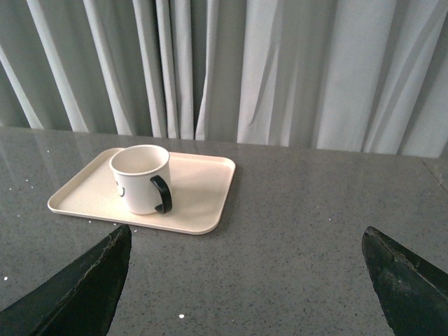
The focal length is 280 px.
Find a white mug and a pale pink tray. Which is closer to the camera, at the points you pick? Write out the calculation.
White mug: at (137, 189), depth ≈ 42.9 cm
Pale pink tray: at (201, 178), depth ≈ 55.9 cm
Comparison: 42.9 < 55.9
Answer: white mug
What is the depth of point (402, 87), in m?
0.535
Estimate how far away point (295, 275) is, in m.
0.364
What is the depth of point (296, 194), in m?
0.515
